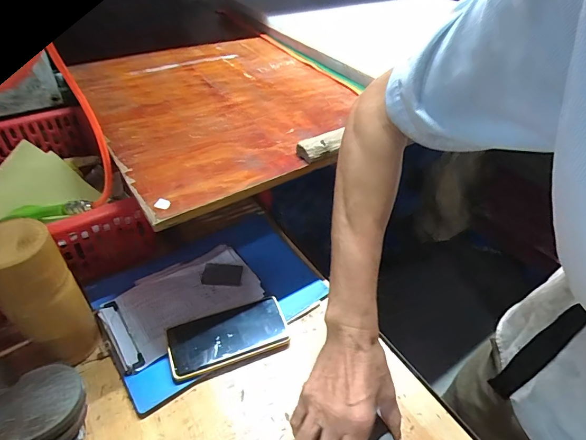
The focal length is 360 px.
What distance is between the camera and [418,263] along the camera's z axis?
167.5cm

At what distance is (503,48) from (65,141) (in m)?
0.749

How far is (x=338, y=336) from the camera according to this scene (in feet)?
1.261

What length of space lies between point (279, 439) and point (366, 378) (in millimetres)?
158

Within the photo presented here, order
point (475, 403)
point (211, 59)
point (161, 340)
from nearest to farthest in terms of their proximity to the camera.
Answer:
point (161, 340)
point (475, 403)
point (211, 59)

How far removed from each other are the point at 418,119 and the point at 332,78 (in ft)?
1.456

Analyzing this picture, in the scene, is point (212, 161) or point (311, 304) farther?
point (311, 304)

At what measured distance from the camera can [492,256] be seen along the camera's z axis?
163.0cm

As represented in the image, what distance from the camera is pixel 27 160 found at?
62.2cm

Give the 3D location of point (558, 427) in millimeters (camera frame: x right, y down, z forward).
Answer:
(326, 254, 446)

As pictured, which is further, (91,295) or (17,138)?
(17,138)

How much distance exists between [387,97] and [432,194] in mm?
1562

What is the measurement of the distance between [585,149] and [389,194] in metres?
0.180

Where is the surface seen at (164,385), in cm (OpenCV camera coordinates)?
(-16.5, 21.3, 46.7)

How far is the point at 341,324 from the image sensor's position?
15.06 inches

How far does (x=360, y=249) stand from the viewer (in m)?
0.384

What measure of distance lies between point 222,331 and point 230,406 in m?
0.099

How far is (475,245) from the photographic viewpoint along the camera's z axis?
65.18 inches

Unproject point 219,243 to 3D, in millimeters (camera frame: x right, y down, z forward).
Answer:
(-131, 42, 648)

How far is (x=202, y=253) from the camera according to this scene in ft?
2.068

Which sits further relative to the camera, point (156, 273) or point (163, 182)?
point (156, 273)

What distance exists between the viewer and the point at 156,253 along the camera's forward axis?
2.063 feet

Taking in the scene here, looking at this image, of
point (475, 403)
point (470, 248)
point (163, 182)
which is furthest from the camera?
point (470, 248)
